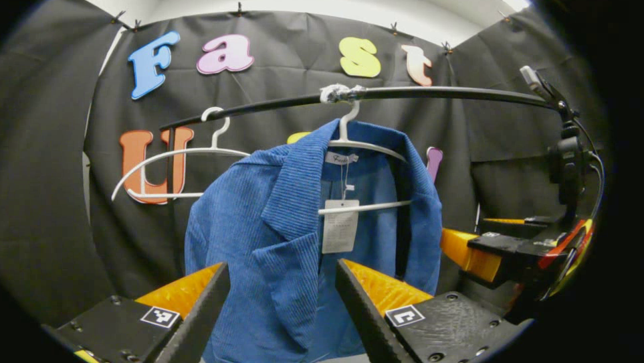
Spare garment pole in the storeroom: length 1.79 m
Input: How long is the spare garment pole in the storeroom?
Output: 1.79 m
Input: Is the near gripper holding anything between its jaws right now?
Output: It doesn't look like it, the jaws are open in front of the jacket.
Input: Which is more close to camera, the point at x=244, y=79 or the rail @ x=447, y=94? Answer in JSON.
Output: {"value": "rail @ x=447, y=94"}
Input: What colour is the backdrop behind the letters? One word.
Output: Black
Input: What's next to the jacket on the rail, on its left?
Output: An empty white hanger is next to the jacket, on its left.
